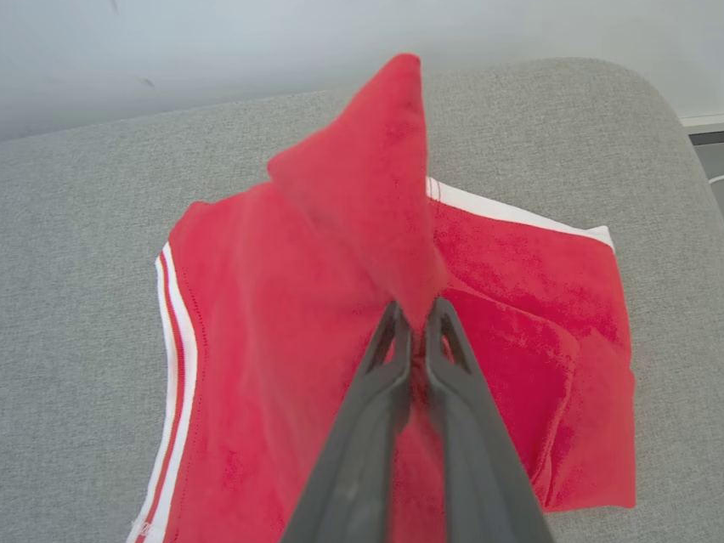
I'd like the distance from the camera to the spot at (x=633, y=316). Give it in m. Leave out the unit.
0.234

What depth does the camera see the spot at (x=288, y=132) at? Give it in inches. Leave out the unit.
12.1

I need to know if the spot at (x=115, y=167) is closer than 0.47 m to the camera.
Yep.

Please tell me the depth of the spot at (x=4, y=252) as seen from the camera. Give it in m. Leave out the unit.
0.308

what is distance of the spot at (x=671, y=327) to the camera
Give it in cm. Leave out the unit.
23.2

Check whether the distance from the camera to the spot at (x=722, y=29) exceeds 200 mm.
Yep.

